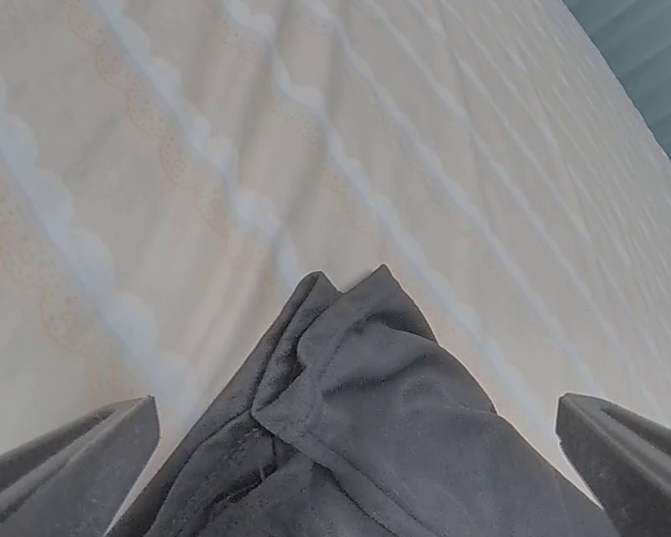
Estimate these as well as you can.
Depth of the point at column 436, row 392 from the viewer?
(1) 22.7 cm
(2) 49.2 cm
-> 1
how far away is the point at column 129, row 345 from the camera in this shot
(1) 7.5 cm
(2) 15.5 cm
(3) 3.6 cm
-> 2
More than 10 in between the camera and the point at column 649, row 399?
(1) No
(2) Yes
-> 2
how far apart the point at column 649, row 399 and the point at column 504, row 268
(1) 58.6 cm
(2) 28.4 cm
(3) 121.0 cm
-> 2
